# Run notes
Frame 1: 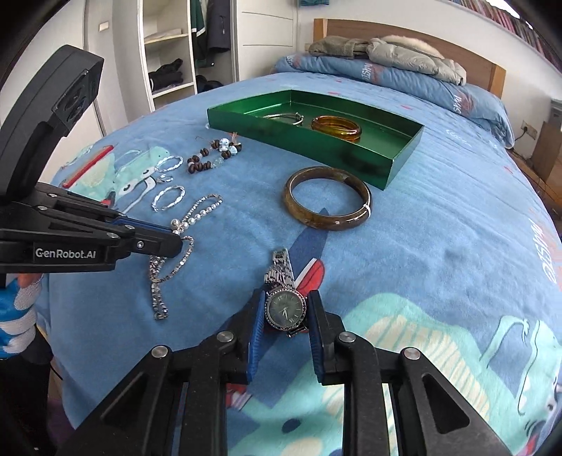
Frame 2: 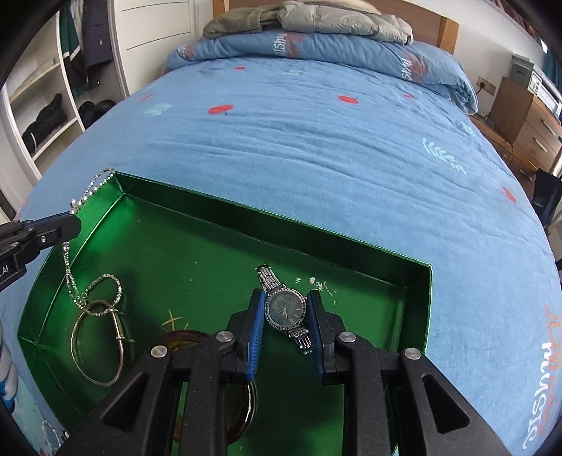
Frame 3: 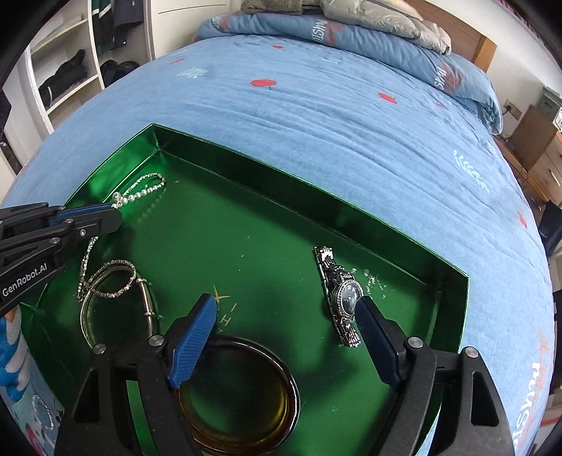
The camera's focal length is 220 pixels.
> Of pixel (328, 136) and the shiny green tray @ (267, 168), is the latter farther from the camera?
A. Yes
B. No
B. No
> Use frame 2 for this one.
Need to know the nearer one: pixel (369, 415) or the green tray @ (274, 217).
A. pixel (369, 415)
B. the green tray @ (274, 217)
A. pixel (369, 415)
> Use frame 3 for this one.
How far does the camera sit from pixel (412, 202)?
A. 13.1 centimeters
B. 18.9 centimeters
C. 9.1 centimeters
B. 18.9 centimeters
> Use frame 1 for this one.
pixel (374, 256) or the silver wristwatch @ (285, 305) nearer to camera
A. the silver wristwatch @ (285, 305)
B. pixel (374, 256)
A. the silver wristwatch @ (285, 305)
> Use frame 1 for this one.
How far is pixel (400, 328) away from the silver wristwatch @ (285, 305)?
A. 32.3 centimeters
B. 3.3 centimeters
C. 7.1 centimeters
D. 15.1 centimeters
C. 7.1 centimeters
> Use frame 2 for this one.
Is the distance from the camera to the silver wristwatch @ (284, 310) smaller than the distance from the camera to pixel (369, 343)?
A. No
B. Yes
A. No
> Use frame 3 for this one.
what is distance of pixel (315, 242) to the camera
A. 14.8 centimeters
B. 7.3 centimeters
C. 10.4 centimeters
A. 14.8 centimeters
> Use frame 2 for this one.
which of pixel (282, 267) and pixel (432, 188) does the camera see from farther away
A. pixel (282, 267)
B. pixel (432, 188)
B. pixel (432, 188)
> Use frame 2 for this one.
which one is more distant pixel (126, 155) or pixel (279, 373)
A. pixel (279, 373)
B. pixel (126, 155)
B. pixel (126, 155)
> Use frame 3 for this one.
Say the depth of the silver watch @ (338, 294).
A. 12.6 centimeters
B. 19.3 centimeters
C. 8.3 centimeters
A. 12.6 centimeters
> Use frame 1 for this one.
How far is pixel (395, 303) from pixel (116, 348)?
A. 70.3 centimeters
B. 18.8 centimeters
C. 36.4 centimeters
B. 18.8 centimeters
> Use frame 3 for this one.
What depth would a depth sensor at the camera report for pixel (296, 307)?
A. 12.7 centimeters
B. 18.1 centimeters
A. 12.7 centimeters
